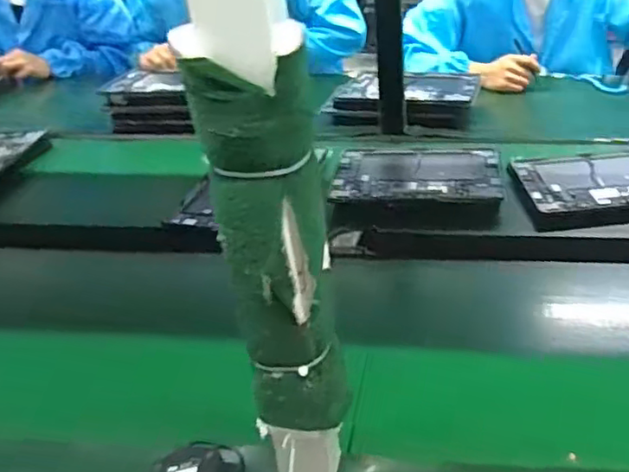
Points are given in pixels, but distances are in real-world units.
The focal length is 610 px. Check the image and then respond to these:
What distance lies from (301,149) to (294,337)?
0.427 ft

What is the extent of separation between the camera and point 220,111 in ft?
1.056

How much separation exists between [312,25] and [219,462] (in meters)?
1.108

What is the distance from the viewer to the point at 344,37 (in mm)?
1421

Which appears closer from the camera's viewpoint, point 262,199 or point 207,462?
point 262,199

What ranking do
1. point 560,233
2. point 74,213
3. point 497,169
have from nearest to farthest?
point 560,233
point 497,169
point 74,213

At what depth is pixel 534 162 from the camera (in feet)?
3.025

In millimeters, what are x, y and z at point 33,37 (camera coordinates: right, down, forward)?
(-686, -502, 1608)

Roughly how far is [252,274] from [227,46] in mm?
136

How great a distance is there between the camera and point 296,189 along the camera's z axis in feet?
1.168

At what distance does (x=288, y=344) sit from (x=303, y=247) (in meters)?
0.077

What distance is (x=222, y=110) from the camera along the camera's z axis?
320 millimetres

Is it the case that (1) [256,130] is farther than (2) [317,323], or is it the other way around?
(2) [317,323]

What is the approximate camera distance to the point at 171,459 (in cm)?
52.3

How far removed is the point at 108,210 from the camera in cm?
123.7

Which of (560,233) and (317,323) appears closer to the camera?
(317,323)

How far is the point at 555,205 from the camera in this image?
81.1 cm

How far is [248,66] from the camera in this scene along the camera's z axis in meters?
0.322

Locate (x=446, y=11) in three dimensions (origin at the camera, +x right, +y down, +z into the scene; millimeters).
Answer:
(295, -503, 1283)

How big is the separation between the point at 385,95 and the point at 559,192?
0.348 metres

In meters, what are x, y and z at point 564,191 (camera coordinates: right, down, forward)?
(0.368, -0.065, 0.841)

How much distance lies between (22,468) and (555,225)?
0.650m

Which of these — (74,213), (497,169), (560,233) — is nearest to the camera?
(560,233)
